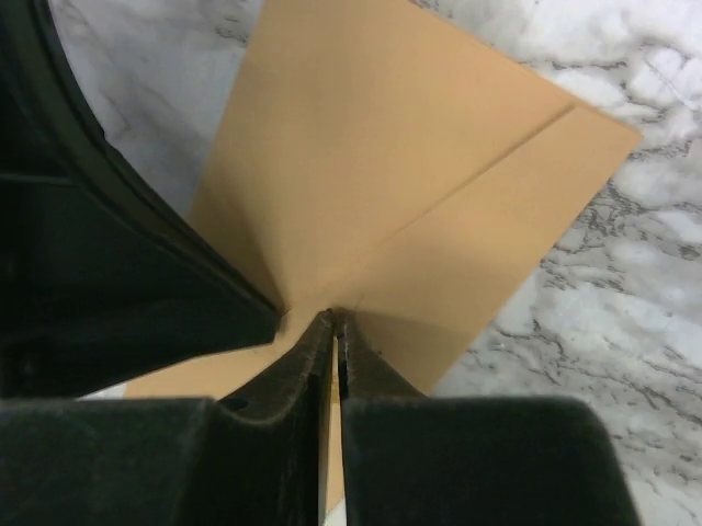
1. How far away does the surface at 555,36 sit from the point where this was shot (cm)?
10.8 centimetres
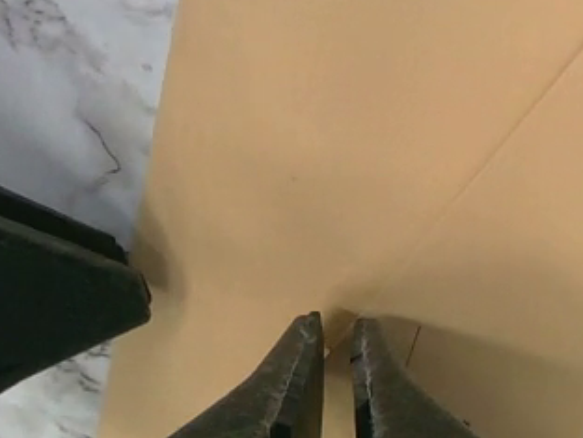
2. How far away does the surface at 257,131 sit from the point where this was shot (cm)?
15.6 centimetres
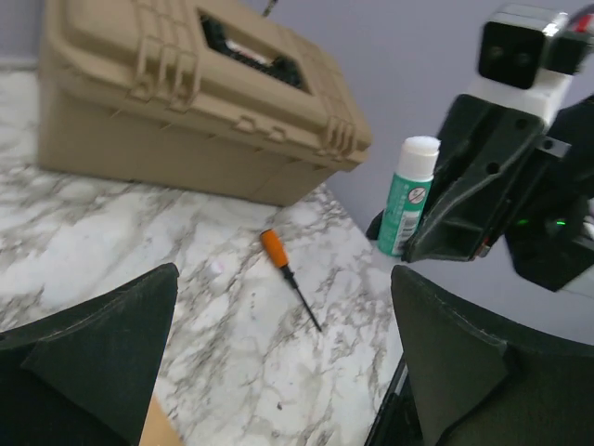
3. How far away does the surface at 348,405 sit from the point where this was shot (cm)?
55.3 centimetres
